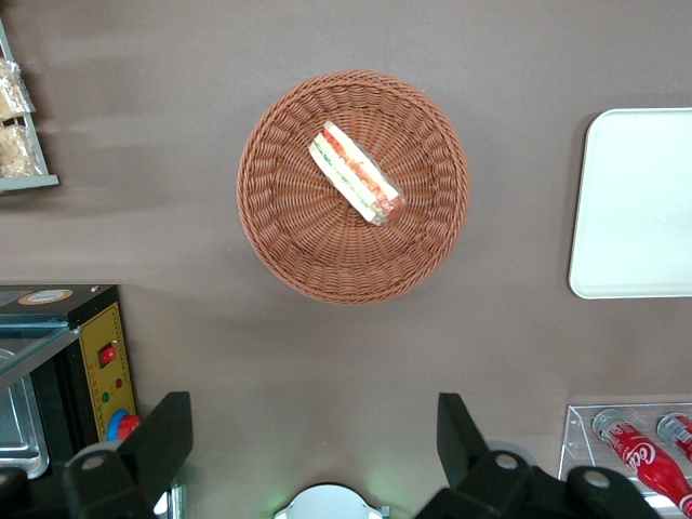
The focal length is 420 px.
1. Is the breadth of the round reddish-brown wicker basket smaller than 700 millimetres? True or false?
true
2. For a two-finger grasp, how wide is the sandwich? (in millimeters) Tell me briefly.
roughly 50 millimetres
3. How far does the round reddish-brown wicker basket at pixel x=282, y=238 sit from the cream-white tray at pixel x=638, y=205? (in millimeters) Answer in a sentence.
It comes to 504 millimetres.
